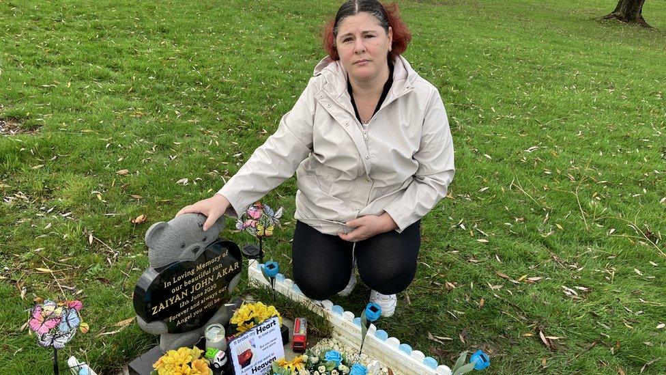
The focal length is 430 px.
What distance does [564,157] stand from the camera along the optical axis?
574 centimetres

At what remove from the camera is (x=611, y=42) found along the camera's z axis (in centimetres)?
1345

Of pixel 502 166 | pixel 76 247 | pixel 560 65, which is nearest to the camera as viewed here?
pixel 76 247

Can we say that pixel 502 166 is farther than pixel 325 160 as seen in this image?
Yes

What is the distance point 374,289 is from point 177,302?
134 cm

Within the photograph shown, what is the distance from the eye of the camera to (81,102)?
5719mm

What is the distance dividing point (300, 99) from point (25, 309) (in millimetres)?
2396

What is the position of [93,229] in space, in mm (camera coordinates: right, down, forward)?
(-2098, 370, 3732)

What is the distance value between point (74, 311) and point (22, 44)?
7.30m

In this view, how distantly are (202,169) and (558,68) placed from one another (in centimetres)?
872

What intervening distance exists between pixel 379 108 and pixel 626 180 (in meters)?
4.19

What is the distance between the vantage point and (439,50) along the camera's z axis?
404 inches

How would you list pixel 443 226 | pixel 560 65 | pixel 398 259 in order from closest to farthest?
pixel 398 259
pixel 443 226
pixel 560 65

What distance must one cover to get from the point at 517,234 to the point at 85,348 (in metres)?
3.79

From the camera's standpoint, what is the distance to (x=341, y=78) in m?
2.71

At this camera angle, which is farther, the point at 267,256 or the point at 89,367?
the point at 267,256

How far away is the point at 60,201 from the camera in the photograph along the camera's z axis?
3.98 meters

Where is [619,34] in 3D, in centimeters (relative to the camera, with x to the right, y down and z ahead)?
(1003, -535, 1492)

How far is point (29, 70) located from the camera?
21.0ft

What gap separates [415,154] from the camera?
2.86m

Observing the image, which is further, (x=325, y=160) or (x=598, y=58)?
(x=598, y=58)

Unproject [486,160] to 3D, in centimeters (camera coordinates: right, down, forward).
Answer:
(200, -35, 554)

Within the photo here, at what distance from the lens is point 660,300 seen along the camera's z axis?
3508 millimetres
